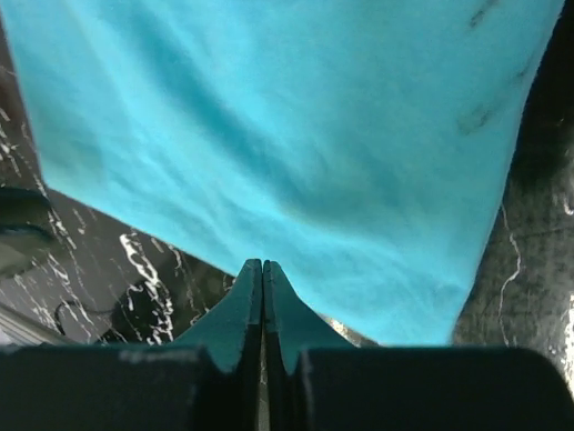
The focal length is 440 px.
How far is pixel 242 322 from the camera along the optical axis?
0.294 feet

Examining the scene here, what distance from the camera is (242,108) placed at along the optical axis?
0.149m

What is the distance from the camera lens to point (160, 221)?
8.42 inches

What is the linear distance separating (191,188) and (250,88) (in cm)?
6.4

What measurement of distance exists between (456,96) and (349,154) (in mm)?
37

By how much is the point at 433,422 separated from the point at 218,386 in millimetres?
22

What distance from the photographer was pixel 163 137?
182mm

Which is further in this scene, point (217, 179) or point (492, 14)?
point (217, 179)

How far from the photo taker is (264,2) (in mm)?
120

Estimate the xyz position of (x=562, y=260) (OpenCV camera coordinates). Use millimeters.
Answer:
(83, 14, 135)

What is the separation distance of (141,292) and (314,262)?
0.197 m

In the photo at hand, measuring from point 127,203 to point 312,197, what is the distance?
11.3cm

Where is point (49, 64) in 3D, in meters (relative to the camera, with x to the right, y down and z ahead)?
(-0.109, -0.069, 0.192)

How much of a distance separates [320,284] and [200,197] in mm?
64

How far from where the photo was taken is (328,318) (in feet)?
0.611

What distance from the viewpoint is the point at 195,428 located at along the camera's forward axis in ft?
0.116

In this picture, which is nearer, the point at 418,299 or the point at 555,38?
the point at 555,38

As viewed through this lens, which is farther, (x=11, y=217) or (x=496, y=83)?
(x=11, y=217)

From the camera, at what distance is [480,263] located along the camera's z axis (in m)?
0.151

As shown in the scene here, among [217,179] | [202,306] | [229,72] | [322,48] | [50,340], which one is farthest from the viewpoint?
[50,340]

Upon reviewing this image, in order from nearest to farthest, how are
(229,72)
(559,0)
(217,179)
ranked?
(559,0) < (229,72) < (217,179)

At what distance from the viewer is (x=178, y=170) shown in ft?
0.620

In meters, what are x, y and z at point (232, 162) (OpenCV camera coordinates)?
(-0.021, -0.020, 0.164)
